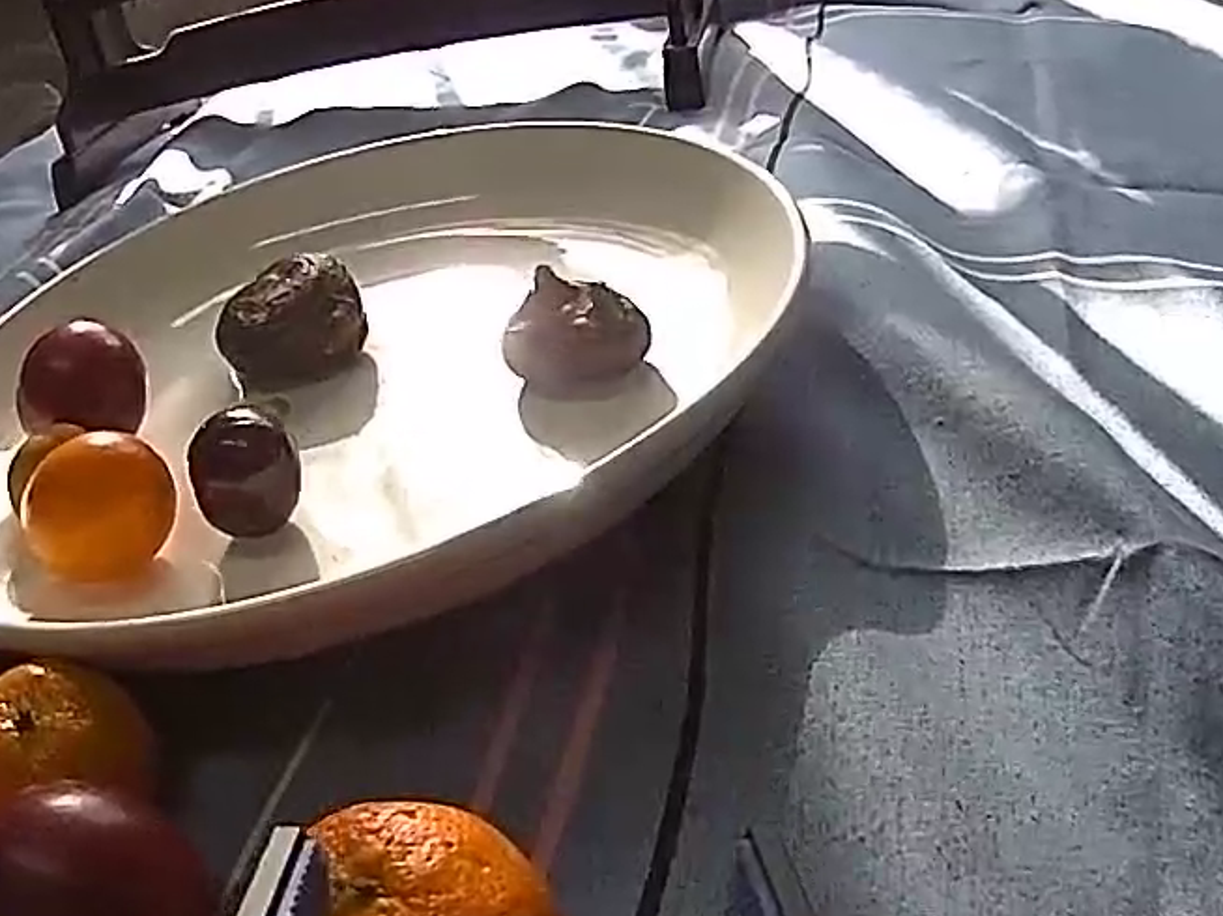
Which way, left or right, should the red fruit at pixel (81,877) be dragged across the image to reach the white oval plate at pixel (446,481)? Right
Is the dark wrinkled fruit at pixel (300,320) too wide for the fingers, given they open to 8.6 centimetres? (yes/no) No
Toward the red fruit at pixel (81,877) in the image: is the dark wrinkled fruit at pixel (300,320) moved up or down? Down
What is the camera-frame offset (left/right, up/down, forward/back) of the white oval plate at pixel (446,481) relative to the dark wrinkled fruit at pixel (300,320)? (Unit: cm) 4 centimetres right, 5 centimetres down and 4 centimetres back
Relative to where the red fruit at pixel (81,877) is, is the dark wrinkled fruit at pixel (300,320) farther from the lens or closer to it? Farther
